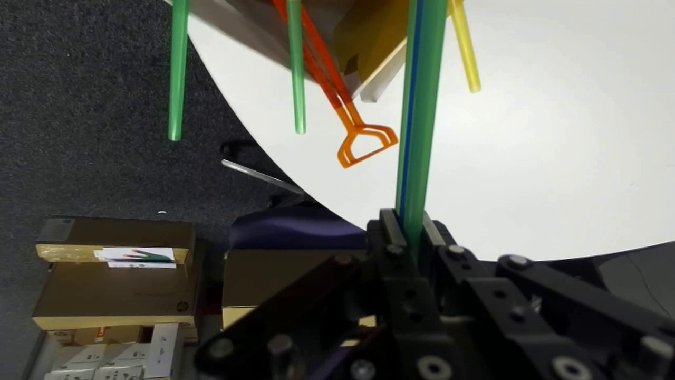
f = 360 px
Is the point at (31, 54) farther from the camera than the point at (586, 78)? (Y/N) Y.
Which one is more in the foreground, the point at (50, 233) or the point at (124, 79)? point at (124, 79)
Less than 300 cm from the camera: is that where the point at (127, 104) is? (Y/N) Y.
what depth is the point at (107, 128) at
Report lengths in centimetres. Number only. 125
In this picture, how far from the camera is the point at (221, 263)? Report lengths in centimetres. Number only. 202
